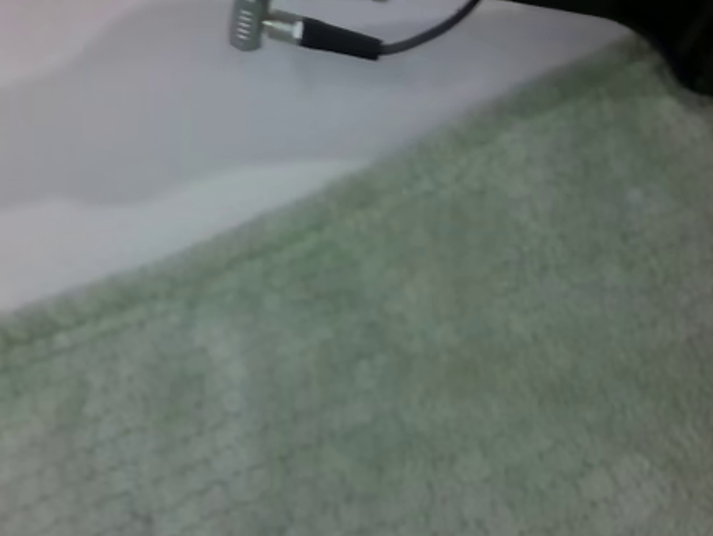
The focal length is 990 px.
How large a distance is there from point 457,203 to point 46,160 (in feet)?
0.49

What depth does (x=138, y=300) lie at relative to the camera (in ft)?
0.98

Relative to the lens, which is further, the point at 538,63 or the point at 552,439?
the point at 538,63

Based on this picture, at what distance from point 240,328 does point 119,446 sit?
48 mm

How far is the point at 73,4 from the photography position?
15.17 inches

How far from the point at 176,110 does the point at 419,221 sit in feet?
0.34

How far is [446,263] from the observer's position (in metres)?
0.28

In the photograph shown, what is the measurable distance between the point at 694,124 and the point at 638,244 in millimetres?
42

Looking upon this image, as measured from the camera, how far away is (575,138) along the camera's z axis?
0.975 feet

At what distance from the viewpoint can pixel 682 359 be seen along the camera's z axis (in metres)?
0.26

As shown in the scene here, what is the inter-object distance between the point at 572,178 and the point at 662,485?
0.09m

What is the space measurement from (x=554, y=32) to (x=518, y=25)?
0.041 feet

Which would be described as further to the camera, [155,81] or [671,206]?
[155,81]

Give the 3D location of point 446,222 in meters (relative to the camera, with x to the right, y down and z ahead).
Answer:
(0.026, -0.013, 0.293)

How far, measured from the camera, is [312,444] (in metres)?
0.27

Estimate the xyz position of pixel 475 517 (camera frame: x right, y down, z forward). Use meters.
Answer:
(0.029, 0.062, 0.248)

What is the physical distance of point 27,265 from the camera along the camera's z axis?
32.5cm

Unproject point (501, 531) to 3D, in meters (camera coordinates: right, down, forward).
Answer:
(0.035, 0.065, 0.245)

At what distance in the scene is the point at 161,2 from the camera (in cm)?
37.5

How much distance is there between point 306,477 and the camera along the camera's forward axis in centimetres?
26.2
